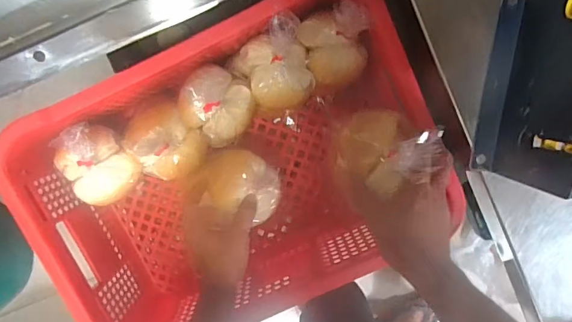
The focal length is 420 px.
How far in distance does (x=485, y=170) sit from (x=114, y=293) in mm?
546

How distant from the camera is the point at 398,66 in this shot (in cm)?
51.7

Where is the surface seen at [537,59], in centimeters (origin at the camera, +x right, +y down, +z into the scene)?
(27.4, -11.0, 45.9)

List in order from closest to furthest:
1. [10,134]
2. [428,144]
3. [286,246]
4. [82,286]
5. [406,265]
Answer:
[428,144], [406,265], [10,134], [82,286], [286,246]

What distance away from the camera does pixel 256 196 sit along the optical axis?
59.6 cm

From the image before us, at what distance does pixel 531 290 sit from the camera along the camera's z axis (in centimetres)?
54.6

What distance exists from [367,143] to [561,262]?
31.4 centimetres

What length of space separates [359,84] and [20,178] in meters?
0.511

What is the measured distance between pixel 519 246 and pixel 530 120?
0.174 meters

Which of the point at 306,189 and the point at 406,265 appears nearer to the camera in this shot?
the point at 406,265

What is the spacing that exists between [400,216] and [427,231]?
0.102ft

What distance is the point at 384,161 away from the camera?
1.487ft

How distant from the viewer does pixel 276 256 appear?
0.703 m

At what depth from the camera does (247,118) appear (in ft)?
1.892

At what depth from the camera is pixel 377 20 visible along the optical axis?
0.508 meters

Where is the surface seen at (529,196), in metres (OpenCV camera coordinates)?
(0.301, 0.044, 0.521)

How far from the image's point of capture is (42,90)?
1.187m

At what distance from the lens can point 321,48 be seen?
1.793 ft

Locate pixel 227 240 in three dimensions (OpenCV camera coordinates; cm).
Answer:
(-7.7, 10.5, 55.6)

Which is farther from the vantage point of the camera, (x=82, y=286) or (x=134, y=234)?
(x=134, y=234)

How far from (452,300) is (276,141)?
0.396 meters

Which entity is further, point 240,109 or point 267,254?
point 267,254

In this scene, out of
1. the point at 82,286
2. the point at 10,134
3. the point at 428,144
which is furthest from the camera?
the point at 82,286
